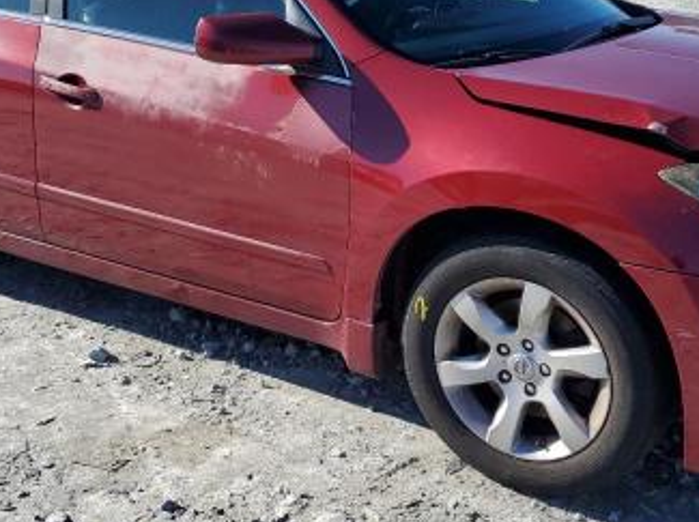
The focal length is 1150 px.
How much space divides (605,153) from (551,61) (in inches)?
21.3

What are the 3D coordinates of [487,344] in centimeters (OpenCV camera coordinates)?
(38, 23, 319)

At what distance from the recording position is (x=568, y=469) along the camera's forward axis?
3.09 m

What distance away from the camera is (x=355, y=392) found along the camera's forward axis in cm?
385

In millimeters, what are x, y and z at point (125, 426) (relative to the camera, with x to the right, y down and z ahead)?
(-695, 511, 3669)

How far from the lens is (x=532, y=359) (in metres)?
3.09

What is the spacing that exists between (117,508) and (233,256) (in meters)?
0.83

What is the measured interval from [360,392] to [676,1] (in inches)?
356

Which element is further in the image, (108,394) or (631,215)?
(108,394)

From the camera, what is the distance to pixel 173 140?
11.9ft

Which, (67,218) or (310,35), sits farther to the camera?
(67,218)

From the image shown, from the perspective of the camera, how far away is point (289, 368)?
4019 millimetres

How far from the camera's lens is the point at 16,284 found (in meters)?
4.79

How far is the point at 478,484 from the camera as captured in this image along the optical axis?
3.31 metres

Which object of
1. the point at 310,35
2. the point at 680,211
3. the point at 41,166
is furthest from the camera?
the point at 41,166

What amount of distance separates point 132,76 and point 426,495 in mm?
1610

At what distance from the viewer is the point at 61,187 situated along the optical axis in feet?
13.1

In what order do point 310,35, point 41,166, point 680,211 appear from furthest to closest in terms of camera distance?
point 41,166 > point 310,35 > point 680,211

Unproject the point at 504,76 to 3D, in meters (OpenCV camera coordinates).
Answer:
(0.43, -0.52, 3.18)

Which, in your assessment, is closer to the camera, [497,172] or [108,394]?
[497,172]

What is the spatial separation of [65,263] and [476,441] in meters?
1.71

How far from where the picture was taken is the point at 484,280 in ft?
10.1

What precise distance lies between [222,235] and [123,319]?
973 mm
